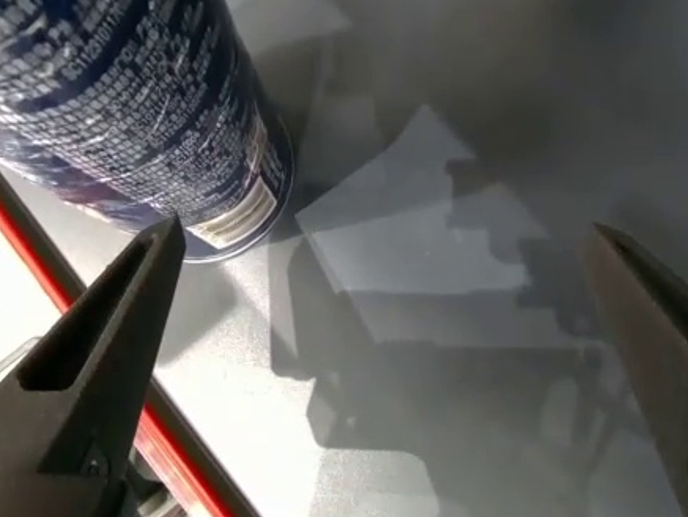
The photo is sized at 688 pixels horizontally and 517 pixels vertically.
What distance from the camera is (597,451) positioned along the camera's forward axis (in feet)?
0.605

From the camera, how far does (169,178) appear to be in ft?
0.388

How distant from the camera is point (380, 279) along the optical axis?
197 mm

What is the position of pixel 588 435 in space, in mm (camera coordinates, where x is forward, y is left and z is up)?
(185, -88, -64)

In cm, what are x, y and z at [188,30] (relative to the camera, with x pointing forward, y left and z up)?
(9.0, 2.8, 4.0)

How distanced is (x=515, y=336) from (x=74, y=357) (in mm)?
153

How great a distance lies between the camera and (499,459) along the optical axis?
18.5 cm

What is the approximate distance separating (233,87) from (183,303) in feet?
0.344

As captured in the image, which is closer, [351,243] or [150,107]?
[150,107]

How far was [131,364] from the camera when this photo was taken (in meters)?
0.092

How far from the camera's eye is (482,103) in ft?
0.679

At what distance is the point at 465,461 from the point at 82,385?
147 mm

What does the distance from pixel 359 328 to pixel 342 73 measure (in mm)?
104

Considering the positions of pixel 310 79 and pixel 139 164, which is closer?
pixel 139 164

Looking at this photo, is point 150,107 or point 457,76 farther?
point 457,76

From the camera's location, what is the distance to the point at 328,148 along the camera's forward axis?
8.12 inches

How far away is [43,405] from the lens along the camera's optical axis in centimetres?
7.3

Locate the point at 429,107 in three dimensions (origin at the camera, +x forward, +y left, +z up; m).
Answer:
(0.207, -0.035, 0.061)

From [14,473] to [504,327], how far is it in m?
0.164

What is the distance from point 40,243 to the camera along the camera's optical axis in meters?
0.200
